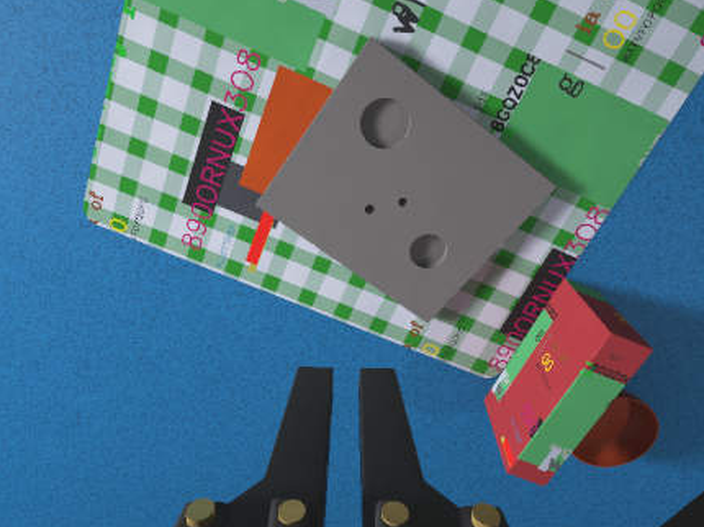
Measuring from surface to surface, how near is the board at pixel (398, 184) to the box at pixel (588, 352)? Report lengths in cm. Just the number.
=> 7.0
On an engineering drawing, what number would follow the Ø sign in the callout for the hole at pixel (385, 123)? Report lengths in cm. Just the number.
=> 3.9
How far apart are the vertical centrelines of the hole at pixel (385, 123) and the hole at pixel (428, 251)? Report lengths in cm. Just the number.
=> 11.3
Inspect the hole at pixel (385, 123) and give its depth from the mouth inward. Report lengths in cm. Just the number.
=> 0.7
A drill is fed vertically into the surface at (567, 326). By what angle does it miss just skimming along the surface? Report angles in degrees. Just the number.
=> 0
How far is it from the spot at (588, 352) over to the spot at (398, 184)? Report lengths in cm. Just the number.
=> 19.0
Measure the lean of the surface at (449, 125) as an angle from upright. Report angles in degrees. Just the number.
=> 90
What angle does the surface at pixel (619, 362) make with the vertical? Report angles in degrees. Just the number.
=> 90
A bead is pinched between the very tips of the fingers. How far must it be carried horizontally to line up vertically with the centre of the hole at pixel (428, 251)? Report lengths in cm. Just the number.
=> 8.6
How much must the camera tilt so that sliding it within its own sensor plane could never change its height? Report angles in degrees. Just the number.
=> 24
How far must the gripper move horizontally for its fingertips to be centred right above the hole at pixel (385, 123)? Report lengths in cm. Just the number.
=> 3.9
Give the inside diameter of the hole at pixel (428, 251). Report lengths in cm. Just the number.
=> 3.2
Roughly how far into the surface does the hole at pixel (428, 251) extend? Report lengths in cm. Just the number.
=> 0.8
